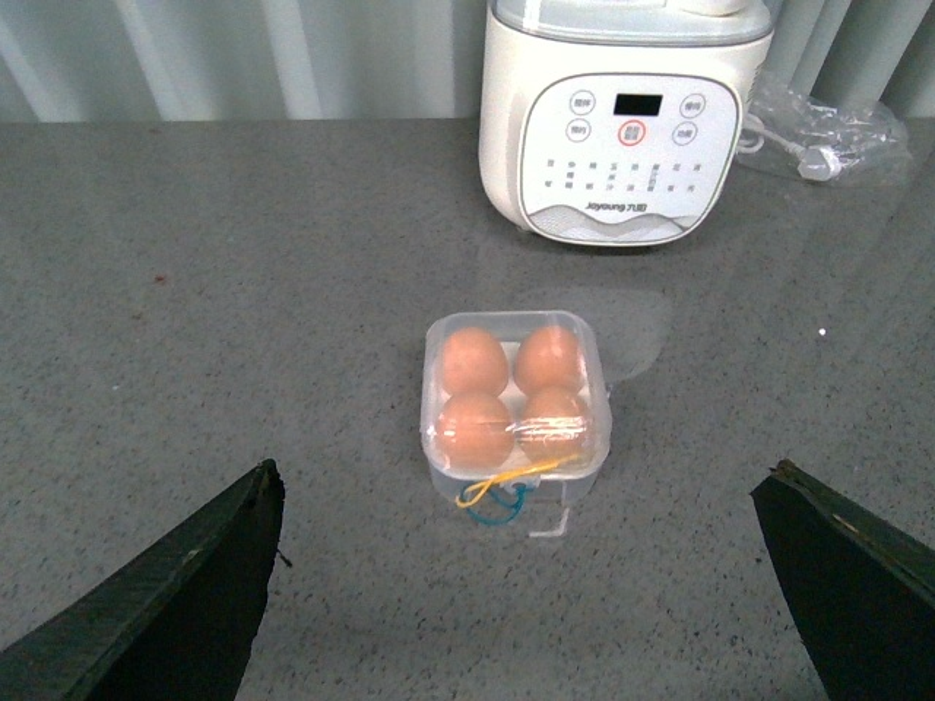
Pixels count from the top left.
fingertip-to-top egg at (475, 365) distance ... 22cm
